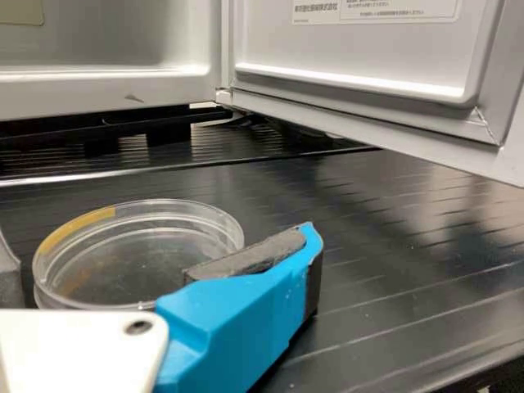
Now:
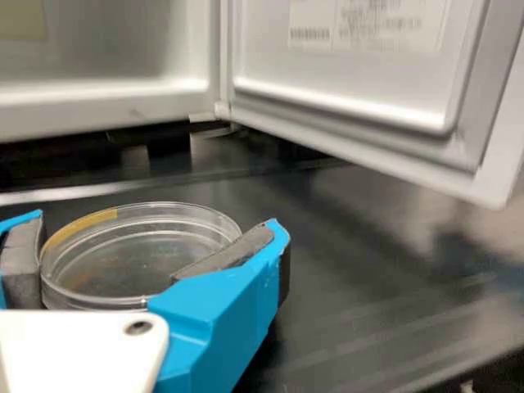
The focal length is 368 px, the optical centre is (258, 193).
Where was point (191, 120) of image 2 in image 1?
[191, 106]
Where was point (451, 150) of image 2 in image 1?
[472, 123]
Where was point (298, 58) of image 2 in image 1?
[302, 35]
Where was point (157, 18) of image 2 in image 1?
[156, 1]
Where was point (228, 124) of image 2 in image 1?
[230, 111]
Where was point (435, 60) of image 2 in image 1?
[452, 27]
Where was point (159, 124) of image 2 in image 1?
[157, 110]
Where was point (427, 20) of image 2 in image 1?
out of view
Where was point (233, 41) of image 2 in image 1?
[234, 21]
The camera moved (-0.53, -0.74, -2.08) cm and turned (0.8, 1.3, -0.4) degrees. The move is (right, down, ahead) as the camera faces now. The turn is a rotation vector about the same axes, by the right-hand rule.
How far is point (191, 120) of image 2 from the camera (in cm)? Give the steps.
Same point in image 1: (191, 106)
Lens distortion: small
Corrected for the turn = (191, 106) rotated by (-0.8, -1.3, 0.4) degrees = (183, 111)
Parallax in y = 111 - 120 = -9 px, too small to triangulate
Estimated depth ≈ 47.8 cm
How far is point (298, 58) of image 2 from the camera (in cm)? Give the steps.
Same point in image 1: (302, 35)
Lens distortion: small
Corrected for the turn = (302, 35) rotated by (-0.8, -1.3, 0.4) degrees = (294, 42)
Parallax in y = 42 - 58 = -16 px
Pixels from centre = 42 - 193 = -151 px
Depth = (focal length · move down - pixels from centre · move ahead) / parallax = (368 · (-0.74) - (-151) · (-2.08)) / (-16) = (-272.32 - 314.08) / (-16) = -586.4 / (-16) = 36.6 cm
